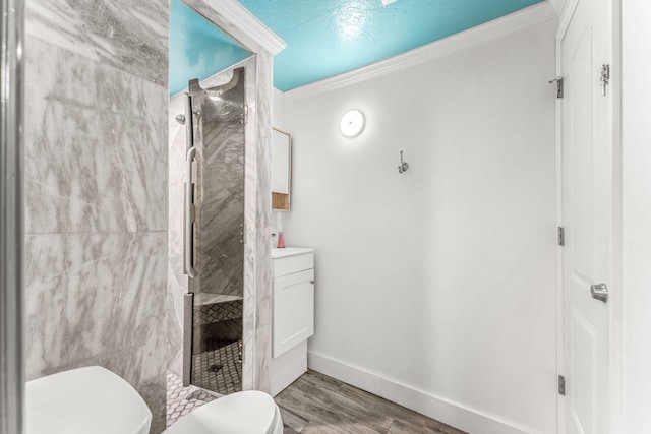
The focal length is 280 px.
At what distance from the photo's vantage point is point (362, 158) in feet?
6.94

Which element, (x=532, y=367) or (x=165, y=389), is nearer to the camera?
(x=165, y=389)

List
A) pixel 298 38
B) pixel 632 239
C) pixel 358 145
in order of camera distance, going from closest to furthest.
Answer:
pixel 632 239, pixel 298 38, pixel 358 145

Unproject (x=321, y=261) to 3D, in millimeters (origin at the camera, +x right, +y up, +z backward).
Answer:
(-29, -366, -2305)

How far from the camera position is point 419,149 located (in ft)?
6.13

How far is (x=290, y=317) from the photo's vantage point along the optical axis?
6.65 ft

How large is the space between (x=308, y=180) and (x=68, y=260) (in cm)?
172

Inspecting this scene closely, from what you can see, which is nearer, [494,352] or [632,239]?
[632,239]

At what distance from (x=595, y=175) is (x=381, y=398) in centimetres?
178

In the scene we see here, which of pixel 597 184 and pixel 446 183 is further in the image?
pixel 446 183

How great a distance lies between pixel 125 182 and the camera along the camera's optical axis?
0.99 m

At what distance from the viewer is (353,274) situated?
7.05 ft

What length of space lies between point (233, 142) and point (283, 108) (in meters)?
1.02

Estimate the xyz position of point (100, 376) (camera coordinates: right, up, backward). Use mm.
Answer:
(-655, -464, -820)

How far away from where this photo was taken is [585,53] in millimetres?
1118

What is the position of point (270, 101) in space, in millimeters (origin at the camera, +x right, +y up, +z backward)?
(-331, 693, -1686)

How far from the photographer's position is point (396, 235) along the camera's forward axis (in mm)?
1963

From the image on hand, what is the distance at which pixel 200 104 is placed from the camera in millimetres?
1767

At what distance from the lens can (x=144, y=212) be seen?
1.04 metres

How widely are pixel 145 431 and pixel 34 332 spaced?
1.46 feet

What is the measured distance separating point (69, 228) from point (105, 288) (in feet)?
0.73

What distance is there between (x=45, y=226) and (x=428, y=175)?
1.82 meters

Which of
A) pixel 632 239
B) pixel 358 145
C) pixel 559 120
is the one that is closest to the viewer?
pixel 632 239
